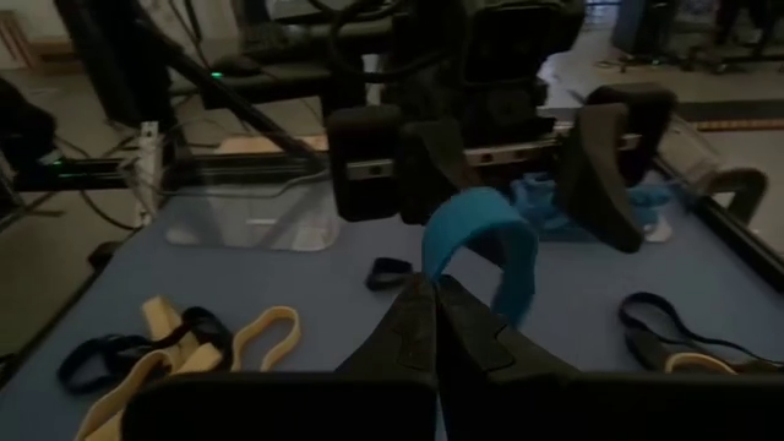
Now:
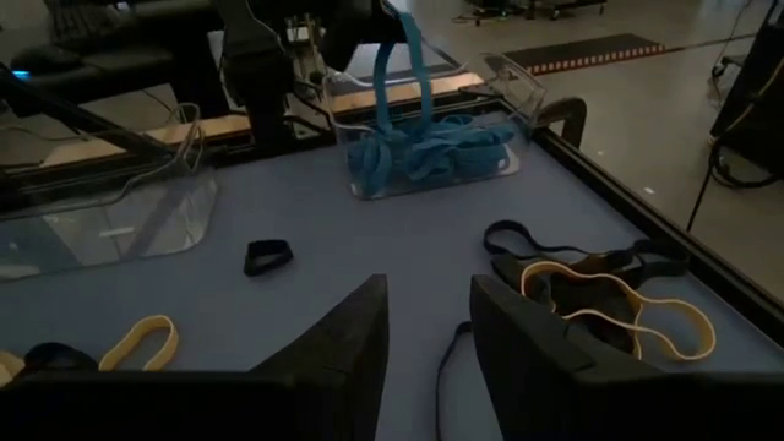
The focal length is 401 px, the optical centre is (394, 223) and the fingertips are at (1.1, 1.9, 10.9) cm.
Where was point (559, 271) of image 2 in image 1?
[717, 369]
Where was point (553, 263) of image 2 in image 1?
[710, 359]
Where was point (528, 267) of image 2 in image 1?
[676, 355]
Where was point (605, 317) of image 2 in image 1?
out of view
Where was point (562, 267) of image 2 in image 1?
[722, 366]
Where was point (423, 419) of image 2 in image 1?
out of view
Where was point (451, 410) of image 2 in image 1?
out of view
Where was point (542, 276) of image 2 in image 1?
[692, 368]
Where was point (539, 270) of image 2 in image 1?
[690, 361]
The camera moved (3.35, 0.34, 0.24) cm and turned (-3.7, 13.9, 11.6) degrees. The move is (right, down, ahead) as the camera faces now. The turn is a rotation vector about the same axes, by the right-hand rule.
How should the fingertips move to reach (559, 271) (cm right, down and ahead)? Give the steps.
Match in image 1: (717, 369)
Lens distortion: small, but the shift is too small to rely on once the turn is undone
Depth by eye ≈ 34.0 cm
Right of the camera = (x - centre x) × depth / focal length = (559 - 394) × 34.0 / 401 = 14.0 cm
Down from the camera = (y - centre y) × depth / focal length = (271 - 223) × 34.0 / 401 = 4.1 cm
Offset = (right, down, depth) - fingertips = (14.0, 4.1, 34.0) - (1.1, 1.9, 10.9) = (12.9, 2.2, 23.1) cm
If I closed now, would that point be between the fingertips? no
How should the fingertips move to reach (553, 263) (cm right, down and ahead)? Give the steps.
Match in image 1: (710, 359)
Lens distortion: small, but the shift is too small to rely on once the turn is undone
Depth by eye ≈ 33.9 cm
Right of the camera = (x - centre x) × depth / focal length = (553 - 394) × 33.9 / 401 = 13.4 cm
Down from the camera = (y - centre y) × depth / focal length = (263 - 223) × 33.9 / 401 = 3.4 cm
Offset = (right, down, depth) - fingertips = (13.4, 3.4, 33.9) - (1.1, 1.9, 10.9) = (12.3, 1.5, 23.0) cm
If I closed now, would that point be between the fingertips? no
